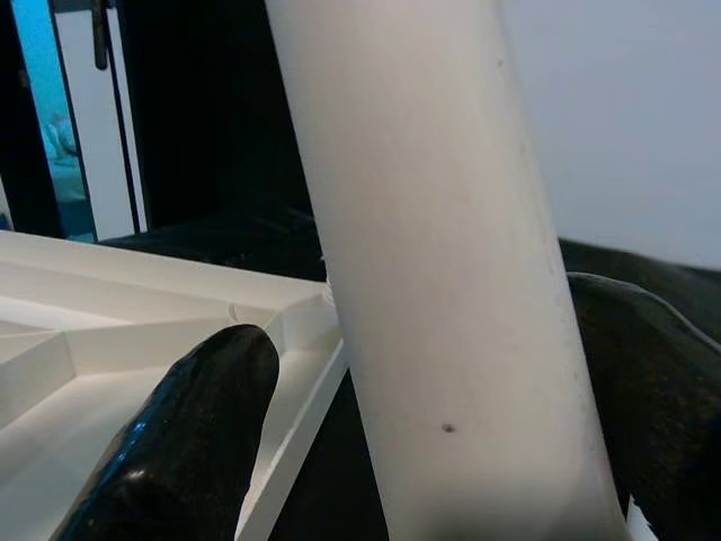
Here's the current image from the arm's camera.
the surface at 379,30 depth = 66 millimeters.
spatial distance the surface at 379,30 to the surface at 611,429 = 71 millimeters.
true distance the surface at 501,387 to the surface at 414,478 = 21 millimeters.
the surface at 501,387 depth (from camera) = 64 millimeters.
